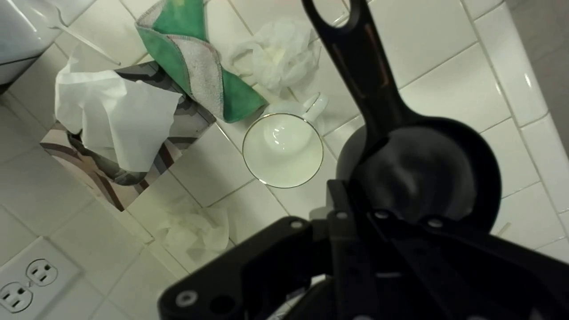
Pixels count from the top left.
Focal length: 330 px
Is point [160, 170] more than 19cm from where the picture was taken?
Yes.

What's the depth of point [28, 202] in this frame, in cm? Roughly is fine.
46cm.

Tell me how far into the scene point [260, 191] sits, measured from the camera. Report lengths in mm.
514mm.

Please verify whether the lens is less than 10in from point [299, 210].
No.

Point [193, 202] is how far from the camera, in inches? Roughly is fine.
21in.

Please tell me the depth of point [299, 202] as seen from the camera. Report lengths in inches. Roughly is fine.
20in.

